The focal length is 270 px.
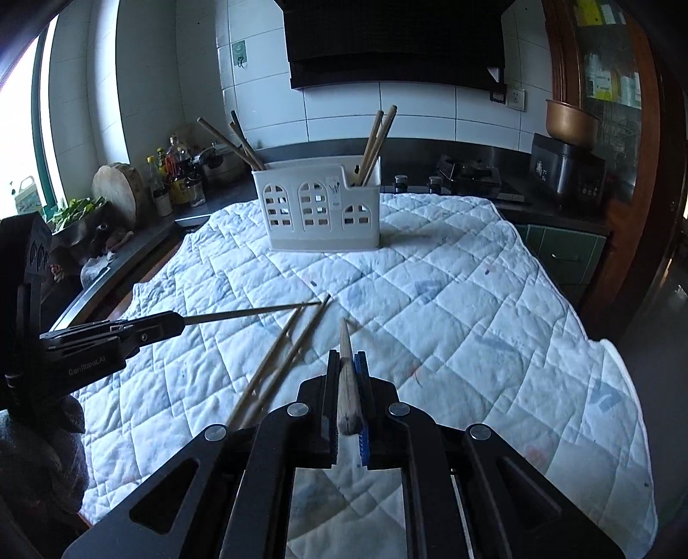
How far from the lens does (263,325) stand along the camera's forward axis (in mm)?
305

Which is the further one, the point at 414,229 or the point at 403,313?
the point at 414,229

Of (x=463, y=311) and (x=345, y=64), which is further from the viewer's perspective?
(x=345, y=64)

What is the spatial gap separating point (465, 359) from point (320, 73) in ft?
3.687

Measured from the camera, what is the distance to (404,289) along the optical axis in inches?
13.40

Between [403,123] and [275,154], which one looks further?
[275,154]

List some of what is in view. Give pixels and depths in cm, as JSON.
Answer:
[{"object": "holder", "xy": [318, 207], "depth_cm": 38.2}]

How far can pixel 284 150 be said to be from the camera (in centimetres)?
106.7

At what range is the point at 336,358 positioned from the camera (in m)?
0.115

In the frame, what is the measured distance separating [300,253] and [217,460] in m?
0.394

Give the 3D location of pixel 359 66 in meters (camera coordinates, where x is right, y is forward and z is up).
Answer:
(0.065, 0.763, 0.899)

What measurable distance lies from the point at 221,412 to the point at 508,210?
31.12 inches

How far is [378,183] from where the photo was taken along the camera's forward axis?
0.370m

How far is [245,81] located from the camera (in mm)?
866

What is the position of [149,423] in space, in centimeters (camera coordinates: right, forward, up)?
(-20.3, 19.8, -13.7)

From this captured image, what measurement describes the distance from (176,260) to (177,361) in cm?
29.4

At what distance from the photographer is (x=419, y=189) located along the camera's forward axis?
73.9 cm

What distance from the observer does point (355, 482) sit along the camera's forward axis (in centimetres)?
16.2
